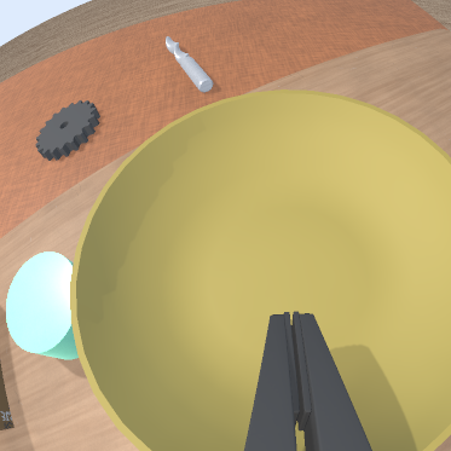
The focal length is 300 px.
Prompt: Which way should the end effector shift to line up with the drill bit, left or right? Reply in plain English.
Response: Left!

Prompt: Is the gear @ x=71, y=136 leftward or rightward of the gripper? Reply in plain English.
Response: Left.

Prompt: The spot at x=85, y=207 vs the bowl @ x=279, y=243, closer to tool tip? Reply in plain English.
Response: Looks like the bowl.

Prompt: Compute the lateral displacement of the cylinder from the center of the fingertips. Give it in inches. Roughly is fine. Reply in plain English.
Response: It's 4 inches left.

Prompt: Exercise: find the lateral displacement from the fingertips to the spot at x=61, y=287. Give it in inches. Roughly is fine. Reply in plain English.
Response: From here, 4 inches left.

